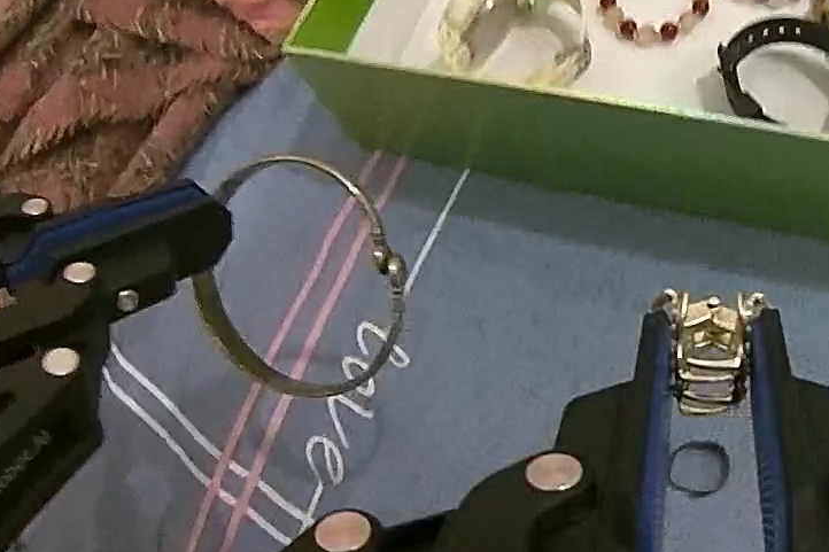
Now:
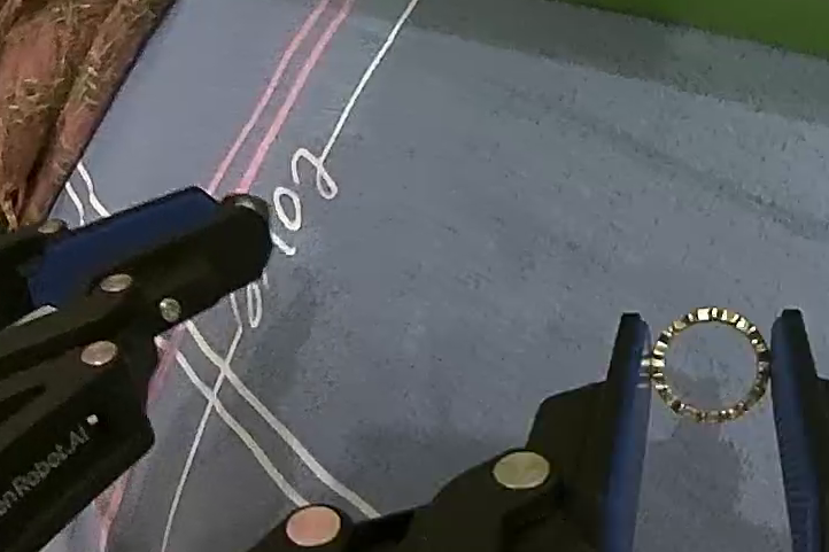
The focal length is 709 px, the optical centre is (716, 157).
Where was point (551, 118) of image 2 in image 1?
[601, 295]
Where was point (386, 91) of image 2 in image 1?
[442, 271]
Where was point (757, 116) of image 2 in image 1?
[766, 285]
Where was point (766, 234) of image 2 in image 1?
hidden
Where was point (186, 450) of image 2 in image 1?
out of view
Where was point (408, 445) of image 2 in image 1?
out of view
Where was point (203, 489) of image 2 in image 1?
out of view
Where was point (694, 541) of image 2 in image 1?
out of view
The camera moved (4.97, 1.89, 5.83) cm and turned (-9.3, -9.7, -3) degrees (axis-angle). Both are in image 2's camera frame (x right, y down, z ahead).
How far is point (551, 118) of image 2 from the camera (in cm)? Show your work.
Same point in image 1: (601, 295)
Lens distortion: small
Without the rotation = (601, 295) rotated by (9.3, 9.7, 3) degrees = (719, 174)
Disparity in x = 719 - 551 = 168 px
Pixels from centre = 719 - 716 = 3 px
Depth = (focal length * move right - pixels from centre * move ahead) / disparity = (709 * 4.97 - 3 * 5.83) / 168 = (3523.73 - 17.49) / 168 = 3506.24 / 168 = 20.9 cm
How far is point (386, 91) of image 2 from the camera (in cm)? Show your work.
Same point in image 1: (442, 271)
Lens distortion: too large to triangulate
Depth ~ 22.3 cm
